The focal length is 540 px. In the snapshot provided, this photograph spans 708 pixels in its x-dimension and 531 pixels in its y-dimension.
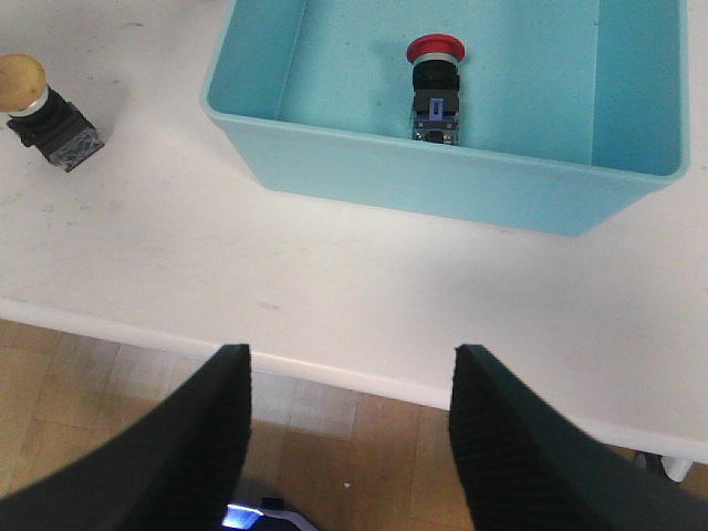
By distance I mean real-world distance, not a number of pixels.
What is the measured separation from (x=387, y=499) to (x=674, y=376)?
2.419 ft

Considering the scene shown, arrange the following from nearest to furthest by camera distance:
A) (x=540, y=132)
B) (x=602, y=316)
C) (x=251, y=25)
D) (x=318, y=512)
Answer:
(x=251, y=25) → (x=602, y=316) → (x=540, y=132) → (x=318, y=512)

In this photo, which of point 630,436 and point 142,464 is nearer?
point 142,464

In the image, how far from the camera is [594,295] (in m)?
0.349

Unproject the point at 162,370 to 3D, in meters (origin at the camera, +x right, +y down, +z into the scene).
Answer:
(-0.354, 0.220, 1.028)

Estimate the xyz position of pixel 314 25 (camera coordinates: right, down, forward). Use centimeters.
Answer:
(-2.7, -16.9, 40.8)

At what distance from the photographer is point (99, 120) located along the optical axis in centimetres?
39.1

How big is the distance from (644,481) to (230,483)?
68 millimetres

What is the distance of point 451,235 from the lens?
14.29 inches

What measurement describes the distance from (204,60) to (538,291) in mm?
288

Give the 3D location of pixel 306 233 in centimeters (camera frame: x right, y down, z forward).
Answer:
(-2.9, -1.3, 36.5)

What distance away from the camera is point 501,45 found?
39.9cm

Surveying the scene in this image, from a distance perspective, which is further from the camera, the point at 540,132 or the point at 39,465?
the point at 39,465

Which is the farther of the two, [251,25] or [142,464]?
[251,25]

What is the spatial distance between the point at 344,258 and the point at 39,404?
906 mm

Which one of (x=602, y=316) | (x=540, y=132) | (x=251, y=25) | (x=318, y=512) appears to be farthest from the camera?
(x=318, y=512)

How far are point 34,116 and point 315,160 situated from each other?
17.5 centimetres

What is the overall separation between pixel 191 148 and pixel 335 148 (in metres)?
0.144

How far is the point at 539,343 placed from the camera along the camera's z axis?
341 millimetres

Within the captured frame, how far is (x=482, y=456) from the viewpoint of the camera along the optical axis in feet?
0.314

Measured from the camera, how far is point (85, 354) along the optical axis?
1.039 meters

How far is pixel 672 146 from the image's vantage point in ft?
0.879

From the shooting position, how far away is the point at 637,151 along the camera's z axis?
303 mm
